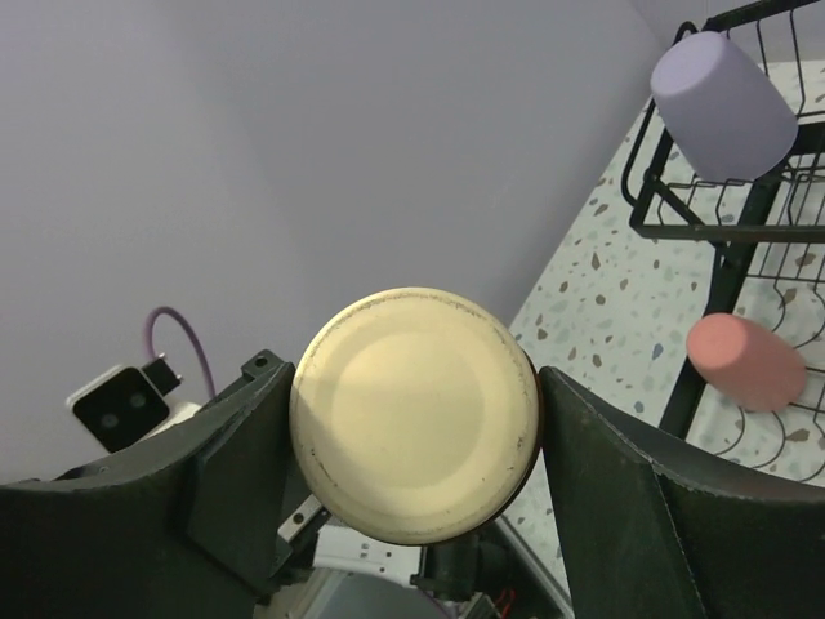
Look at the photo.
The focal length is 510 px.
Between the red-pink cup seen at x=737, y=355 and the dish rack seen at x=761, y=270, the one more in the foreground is the red-pink cup.
